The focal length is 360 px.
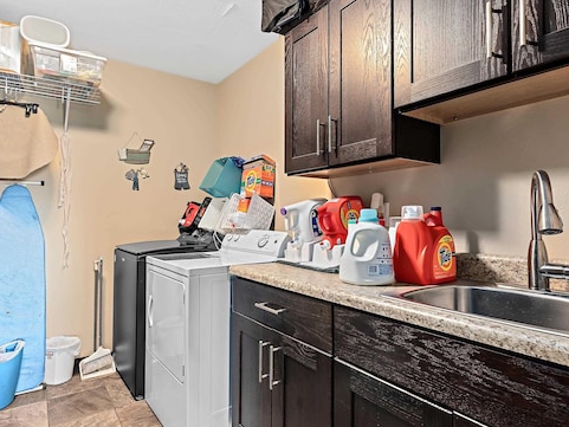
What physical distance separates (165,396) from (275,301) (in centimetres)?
99

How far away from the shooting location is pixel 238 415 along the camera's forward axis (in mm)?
1649

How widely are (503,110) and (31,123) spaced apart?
277cm

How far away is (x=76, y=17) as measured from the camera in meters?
2.23

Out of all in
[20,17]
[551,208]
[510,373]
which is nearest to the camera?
[510,373]

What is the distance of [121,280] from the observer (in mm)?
2466

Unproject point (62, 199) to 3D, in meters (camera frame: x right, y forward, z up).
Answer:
(-1.65, 2.61, 0.10)

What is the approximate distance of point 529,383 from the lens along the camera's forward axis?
73 centimetres

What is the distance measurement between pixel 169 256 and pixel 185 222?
613mm

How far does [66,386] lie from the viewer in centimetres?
239

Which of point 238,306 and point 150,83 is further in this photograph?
point 150,83

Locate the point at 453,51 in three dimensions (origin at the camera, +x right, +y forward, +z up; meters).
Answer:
(0.54, 1.20, 0.52)

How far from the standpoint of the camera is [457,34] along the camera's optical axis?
3.89 feet

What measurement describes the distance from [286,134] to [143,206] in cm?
161

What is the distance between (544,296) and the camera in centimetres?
114

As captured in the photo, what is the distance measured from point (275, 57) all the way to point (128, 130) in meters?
1.31

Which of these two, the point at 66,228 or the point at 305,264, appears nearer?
the point at 305,264

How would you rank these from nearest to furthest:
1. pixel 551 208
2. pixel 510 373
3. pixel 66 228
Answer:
pixel 510 373, pixel 551 208, pixel 66 228

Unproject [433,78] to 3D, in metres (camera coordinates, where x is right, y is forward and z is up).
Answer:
(0.50, 1.25, 0.45)

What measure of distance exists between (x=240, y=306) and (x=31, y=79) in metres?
2.04

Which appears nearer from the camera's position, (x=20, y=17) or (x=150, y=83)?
(x=20, y=17)

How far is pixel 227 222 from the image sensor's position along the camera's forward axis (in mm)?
2396

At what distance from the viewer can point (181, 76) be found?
3.16 meters
